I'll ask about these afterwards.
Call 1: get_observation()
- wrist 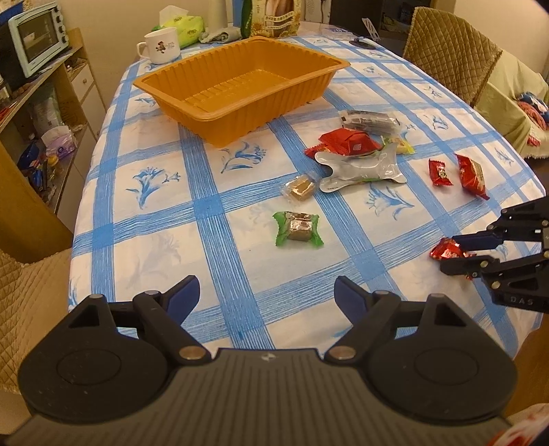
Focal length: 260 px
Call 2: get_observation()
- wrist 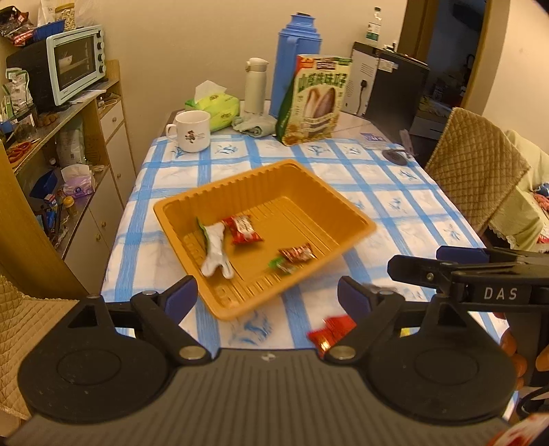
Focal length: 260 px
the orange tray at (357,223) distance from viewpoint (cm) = 38.5
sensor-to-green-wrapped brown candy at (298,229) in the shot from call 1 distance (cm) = 21.7
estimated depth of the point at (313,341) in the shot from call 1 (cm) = 17.3
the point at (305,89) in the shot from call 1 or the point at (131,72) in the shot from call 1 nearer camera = point at (305,89) in the shot from call 1
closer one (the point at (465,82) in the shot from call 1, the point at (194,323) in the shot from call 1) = point at (194,323) in the shot from call 1
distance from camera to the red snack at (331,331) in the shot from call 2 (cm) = 29.4
